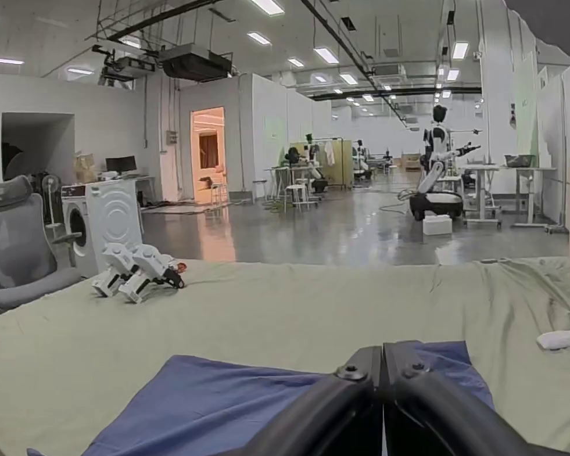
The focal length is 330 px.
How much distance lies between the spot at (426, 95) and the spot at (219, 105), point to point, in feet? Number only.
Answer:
16.3
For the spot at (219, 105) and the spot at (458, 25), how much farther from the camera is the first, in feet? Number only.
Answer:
7.0
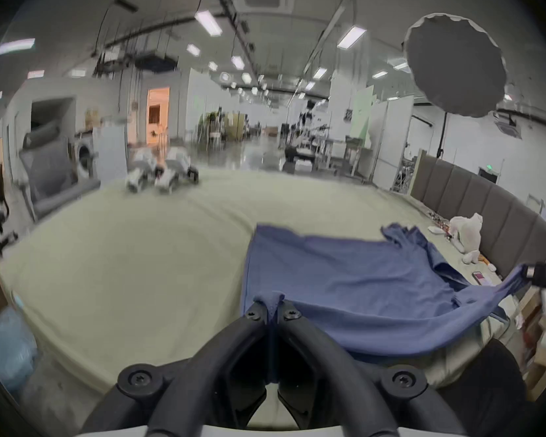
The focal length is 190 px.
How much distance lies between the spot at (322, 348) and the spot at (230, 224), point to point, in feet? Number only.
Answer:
1.6
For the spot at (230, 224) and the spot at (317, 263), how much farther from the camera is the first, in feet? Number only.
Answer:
0.4
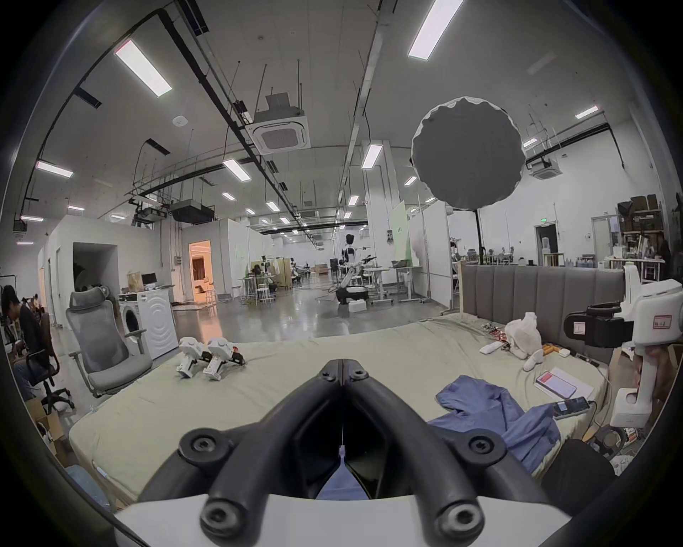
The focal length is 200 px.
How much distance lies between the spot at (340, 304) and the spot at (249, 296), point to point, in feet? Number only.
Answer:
11.3
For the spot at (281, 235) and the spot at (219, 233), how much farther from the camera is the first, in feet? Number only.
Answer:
3.8
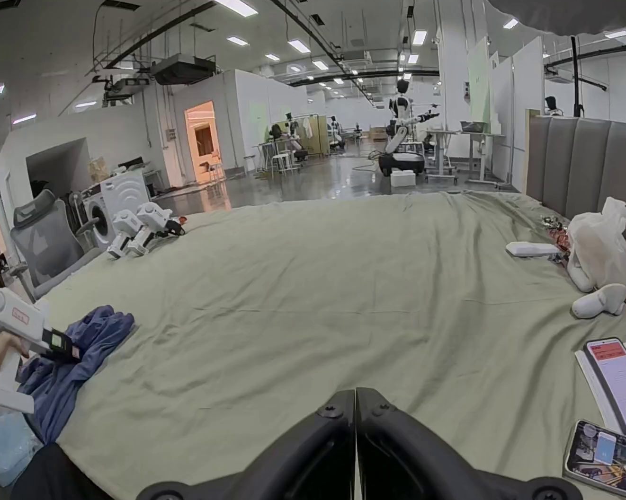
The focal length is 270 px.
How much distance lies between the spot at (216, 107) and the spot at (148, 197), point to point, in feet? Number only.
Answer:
17.0
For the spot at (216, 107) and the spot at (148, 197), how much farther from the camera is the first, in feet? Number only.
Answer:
12.8
